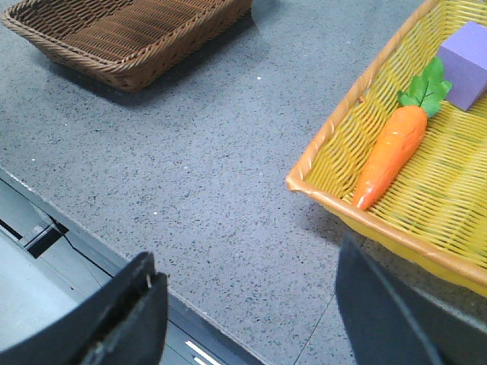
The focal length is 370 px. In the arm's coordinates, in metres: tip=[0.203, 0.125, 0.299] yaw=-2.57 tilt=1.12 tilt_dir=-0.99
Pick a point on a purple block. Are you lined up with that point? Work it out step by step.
Purple block: pixel (465, 53)
Going straight down, the gripper lands: below the picture
Gap right in the picture ~ 0.226 m
Gap up in the picture ~ 0.302 m
Picture right, in the arm's axes = (cos(yaw), sin(yaw)) = (cos(-2.57), sin(-2.57)) = (-0.841, -0.541)
Picture up, in the arm's axes = (-sin(yaw), cos(yaw)) = (0.541, -0.841)
Move = gap right * picture right + gap up * picture up = 0.226 * (-0.841, -0.541) + 0.302 * (0.541, -0.841) = (-0.027, -0.376) m
New position = tip + move = (0.203, 0.125) + (-0.027, -0.376) = (0.176, -0.251) m
Length of the move = sqrt((-0.027)**2 + (-0.376)**2) = 0.377 m
Lined up (within 0.02 m)? 0.377 >= 0.02, so no
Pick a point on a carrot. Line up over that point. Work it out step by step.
Carrot: pixel (391, 153)
Going straight down, the gripper lands: below the picture
Gap right in the picture ~ 0.132 m
Gap up in the picture ~ 0.199 m
Picture right, in the arm's axes = (cos(yaw), sin(yaw)) = (cos(-2.57), sin(-2.57)) = (-0.841, -0.541)
Picture up, in the arm's axes = (-sin(yaw), cos(yaw)) = (0.541, -0.841)
Move = gap right * picture right + gap up * picture up = 0.132 * (-0.841, -0.541) + 0.199 * (0.541, -0.841) = (-0.003, -0.239) m
New position = tip + move = (0.203, 0.125) + (-0.003, -0.239) = (0.200, -0.114) m
Length of the move = sqrt((-0.003)**2 + (-0.239)**2) = 0.239 m
Lined up to begin with (within 0.02 m)? 0.239 >= 0.02, so no
